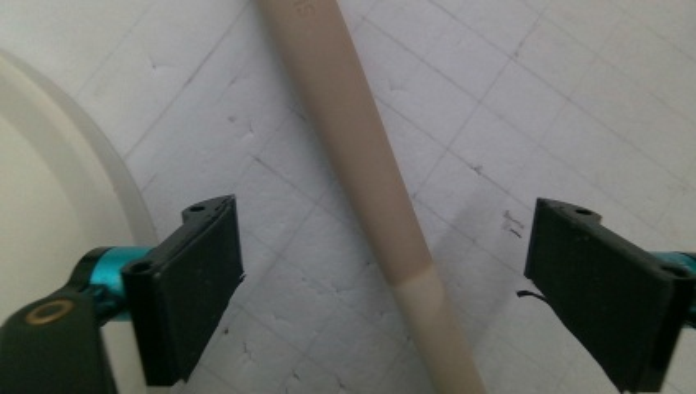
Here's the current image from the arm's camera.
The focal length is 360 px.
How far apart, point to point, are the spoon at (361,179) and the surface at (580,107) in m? around 0.081 m
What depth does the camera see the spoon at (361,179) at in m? around 0.099 m
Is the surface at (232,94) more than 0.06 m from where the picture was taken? yep
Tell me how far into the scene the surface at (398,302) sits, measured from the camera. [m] around 0.101 m
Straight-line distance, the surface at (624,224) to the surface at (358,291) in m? around 0.090 m
